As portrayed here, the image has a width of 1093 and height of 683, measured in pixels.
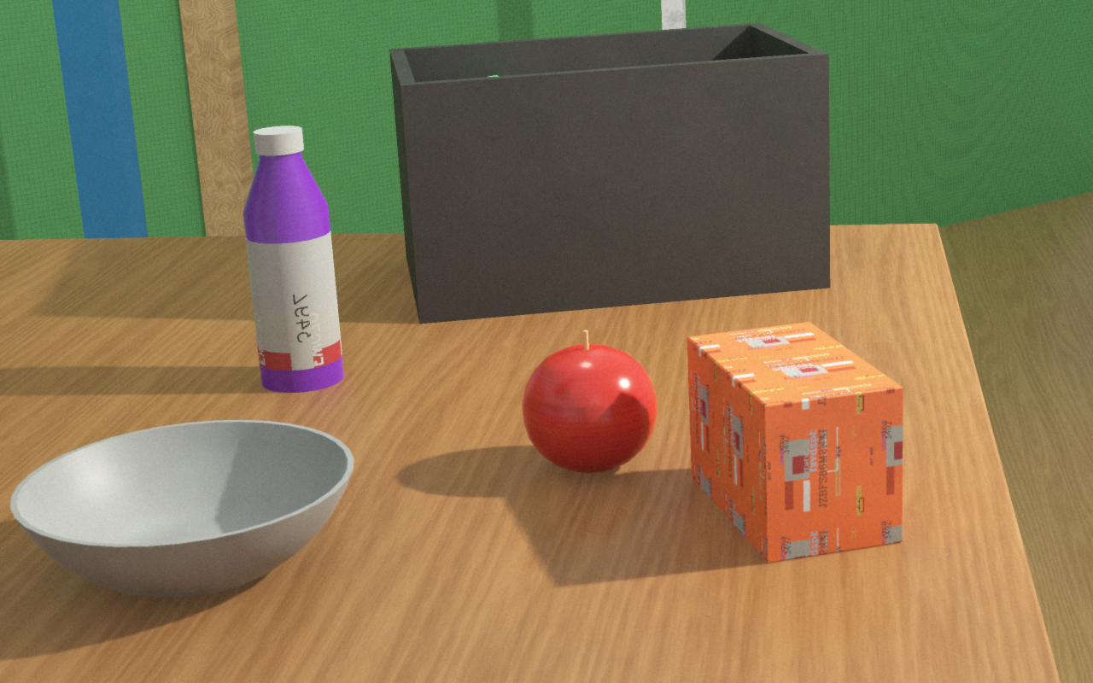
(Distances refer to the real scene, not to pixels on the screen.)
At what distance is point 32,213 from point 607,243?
2.599 m

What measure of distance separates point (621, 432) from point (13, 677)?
12.91 inches

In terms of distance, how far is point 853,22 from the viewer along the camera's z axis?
4.658m

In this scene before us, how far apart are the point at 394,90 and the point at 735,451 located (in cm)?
60.0

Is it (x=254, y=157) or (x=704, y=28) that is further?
(x=254, y=157)

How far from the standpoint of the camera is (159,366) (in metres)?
1.165

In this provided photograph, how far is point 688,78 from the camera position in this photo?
47.35 inches

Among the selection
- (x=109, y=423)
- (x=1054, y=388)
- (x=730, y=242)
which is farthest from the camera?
(x=1054, y=388)

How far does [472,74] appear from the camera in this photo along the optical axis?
137.2cm

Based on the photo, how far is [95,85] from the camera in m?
2.957

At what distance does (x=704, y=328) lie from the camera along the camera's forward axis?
1181 millimetres

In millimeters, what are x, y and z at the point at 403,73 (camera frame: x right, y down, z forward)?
(-102, -191, 1233)

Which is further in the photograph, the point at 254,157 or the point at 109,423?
the point at 254,157

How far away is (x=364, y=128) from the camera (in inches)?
155.10

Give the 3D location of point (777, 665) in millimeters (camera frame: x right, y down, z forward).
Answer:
(96, 135, 717)

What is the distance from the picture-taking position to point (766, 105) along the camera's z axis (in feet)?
3.987

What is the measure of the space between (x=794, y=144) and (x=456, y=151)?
0.240 m

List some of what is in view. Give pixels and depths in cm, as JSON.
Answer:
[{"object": "bowl", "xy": [184, 504], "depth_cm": 89.4}]
